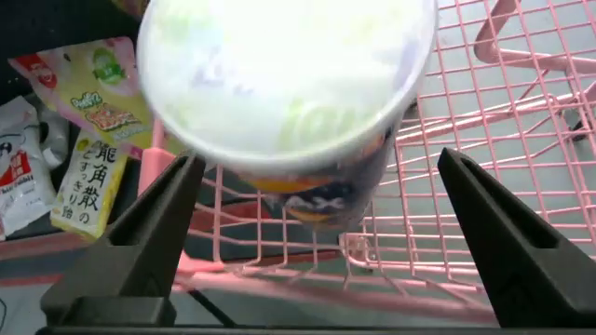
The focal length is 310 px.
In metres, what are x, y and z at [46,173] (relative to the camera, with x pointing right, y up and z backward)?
(-0.427, -0.008, -0.520)

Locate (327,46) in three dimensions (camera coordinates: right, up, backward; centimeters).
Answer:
(0.7, 2.6, -6.5)

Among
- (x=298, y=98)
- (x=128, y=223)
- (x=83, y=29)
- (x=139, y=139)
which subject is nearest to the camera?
(x=298, y=98)

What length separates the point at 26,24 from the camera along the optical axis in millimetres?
466

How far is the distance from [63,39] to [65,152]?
189 millimetres

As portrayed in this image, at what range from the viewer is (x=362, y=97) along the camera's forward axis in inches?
2.43

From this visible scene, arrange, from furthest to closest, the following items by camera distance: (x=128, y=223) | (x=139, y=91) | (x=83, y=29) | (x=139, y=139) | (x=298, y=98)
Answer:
(x=83, y=29) → (x=139, y=139) → (x=139, y=91) → (x=128, y=223) → (x=298, y=98)

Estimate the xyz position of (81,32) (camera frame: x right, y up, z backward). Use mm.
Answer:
(-339, 216, -480)

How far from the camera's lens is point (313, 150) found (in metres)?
0.062

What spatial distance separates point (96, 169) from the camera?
47.7cm

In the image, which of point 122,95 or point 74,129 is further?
point 74,129

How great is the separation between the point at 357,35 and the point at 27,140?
2.148 feet

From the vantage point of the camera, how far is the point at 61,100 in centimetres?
33.4

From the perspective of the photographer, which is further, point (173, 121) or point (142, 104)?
point (142, 104)

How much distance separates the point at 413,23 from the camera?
6.3 centimetres

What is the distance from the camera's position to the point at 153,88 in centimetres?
7.0

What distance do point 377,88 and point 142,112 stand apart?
0.995ft

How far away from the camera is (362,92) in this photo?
0.203 feet

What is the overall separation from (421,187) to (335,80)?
82.8 cm

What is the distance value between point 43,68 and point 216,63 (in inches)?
14.01

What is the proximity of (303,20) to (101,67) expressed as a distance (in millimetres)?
288

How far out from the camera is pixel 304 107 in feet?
0.206

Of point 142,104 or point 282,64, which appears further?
point 142,104
